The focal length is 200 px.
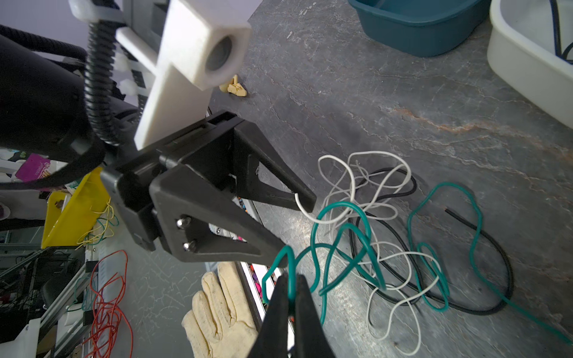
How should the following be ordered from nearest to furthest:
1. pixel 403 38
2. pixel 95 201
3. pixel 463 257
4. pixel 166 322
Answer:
pixel 463 257 → pixel 403 38 → pixel 166 322 → pixel 95 201

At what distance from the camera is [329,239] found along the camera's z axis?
25.8cm

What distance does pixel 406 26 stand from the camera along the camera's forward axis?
0.217m

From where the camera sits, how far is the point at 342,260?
24.3cm

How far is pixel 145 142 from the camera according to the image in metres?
0.120

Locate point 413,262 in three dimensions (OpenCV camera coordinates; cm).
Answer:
(12.8, 8.8, 20.8)

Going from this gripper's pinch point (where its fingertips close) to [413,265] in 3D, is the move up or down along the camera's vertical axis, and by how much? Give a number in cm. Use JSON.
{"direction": "down", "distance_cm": 4.0}

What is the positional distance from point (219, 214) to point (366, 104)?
25.0 cm

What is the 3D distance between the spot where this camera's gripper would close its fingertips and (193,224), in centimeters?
6.7

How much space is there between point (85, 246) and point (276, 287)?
85.5cm

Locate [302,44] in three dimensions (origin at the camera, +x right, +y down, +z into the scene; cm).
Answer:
(2.5, -22.3, 37.4)

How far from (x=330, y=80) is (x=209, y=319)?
15.44 inches

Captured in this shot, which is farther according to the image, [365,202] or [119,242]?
[119,242]

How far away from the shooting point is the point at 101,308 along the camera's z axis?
18.75 inches

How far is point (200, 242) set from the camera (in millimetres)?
132

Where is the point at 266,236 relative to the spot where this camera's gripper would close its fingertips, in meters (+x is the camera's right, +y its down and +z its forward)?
(-0.012, -0.016, 0.019)

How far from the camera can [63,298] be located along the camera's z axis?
0.570 meters

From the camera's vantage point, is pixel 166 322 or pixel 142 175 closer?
pixel 142 175

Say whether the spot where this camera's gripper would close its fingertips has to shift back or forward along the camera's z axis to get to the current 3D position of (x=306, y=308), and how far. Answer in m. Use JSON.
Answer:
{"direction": "back", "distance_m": 0.024}

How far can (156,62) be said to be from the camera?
9.4 cm

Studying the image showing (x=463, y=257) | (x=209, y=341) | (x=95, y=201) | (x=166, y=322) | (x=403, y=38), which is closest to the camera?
(x=463, y=257)

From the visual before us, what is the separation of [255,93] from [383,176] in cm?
29.0

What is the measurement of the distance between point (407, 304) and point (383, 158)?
0.149m

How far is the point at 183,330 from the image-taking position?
0.340 metres

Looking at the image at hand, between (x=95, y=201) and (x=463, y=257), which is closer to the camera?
(x=463, y=257)

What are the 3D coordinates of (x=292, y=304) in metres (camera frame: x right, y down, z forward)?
(0.001, 0.047, 0.075)

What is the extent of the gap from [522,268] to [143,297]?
583 mm
